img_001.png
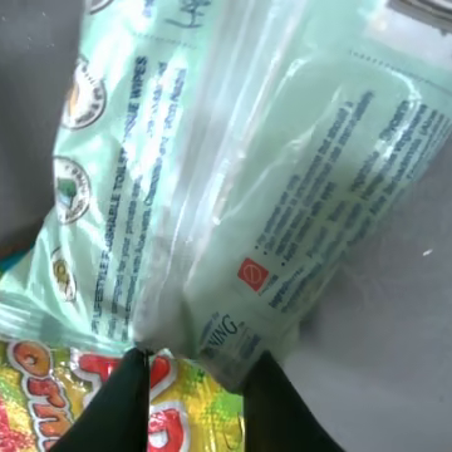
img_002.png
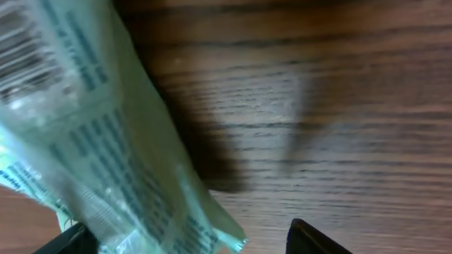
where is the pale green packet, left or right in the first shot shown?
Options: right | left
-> right
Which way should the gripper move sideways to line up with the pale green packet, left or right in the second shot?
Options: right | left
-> left
